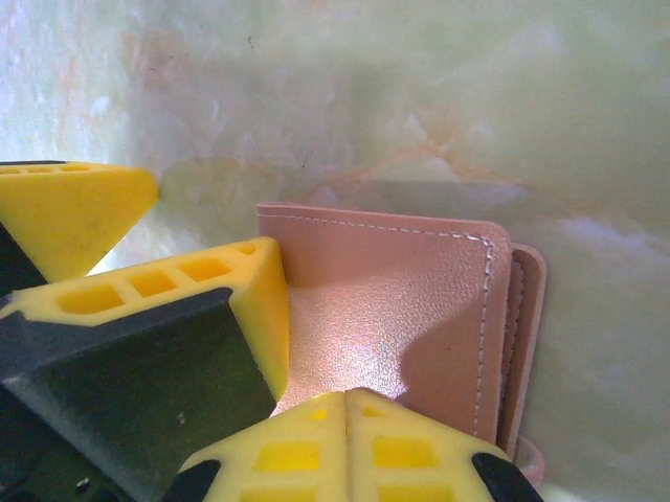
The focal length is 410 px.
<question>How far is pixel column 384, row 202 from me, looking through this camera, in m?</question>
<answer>Roughly 0.101 m.</answer>
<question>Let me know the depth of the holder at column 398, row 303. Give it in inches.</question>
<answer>Its depth is about 3.7 in.</answer>
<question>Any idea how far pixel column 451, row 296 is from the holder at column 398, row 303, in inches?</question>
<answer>Somewhere around 0.5 in.</answer>
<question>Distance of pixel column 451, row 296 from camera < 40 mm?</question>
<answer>No</answer>
